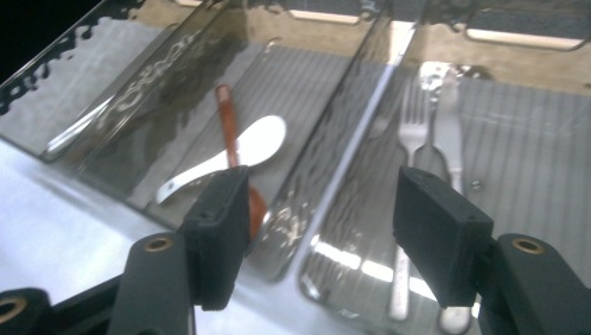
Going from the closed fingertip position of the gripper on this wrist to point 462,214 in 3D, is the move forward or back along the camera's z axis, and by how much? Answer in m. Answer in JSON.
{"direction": "back", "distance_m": 0.041}

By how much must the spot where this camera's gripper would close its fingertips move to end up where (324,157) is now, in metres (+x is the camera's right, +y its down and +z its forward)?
(0.012, -0.014, 0.111)

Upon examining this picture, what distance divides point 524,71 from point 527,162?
0.297 feet

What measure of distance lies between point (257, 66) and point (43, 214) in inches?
10.70

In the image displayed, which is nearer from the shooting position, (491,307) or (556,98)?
(491,307)

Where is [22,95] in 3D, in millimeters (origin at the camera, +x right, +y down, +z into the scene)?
(-287, -76, 318)

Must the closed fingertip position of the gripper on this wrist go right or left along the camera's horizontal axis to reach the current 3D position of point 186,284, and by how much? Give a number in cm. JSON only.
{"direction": "left", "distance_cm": 2.9}

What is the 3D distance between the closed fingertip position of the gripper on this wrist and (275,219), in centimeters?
7.2

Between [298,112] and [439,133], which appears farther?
[298,112]

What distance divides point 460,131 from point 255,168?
0.180m

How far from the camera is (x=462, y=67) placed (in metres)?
0.287

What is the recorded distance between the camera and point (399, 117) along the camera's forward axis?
0.895ft

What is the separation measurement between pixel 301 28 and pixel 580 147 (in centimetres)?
27.5

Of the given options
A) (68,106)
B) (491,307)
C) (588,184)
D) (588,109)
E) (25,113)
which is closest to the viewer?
(491,307)

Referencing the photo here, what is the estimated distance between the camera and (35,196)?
321 mm

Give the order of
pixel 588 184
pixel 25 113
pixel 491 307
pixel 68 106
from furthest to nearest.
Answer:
pixel 68 106 > pixel 25 113 > pixel 588 184 > pixel 491 307

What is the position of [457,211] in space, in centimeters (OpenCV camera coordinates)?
(3.9, 1.1, 7.3)

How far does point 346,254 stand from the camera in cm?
22.2

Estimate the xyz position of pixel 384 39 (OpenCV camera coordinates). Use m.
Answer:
(0.081, -0.116, 0.274)

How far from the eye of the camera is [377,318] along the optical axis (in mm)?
198

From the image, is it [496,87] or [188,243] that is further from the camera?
[496,87]

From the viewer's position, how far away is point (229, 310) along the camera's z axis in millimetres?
221

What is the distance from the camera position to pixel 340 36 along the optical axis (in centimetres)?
32.6

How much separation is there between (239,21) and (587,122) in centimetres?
34.1

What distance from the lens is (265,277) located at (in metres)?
0.220

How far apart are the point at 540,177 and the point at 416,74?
136 mm

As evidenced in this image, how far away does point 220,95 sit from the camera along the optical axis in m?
0.308
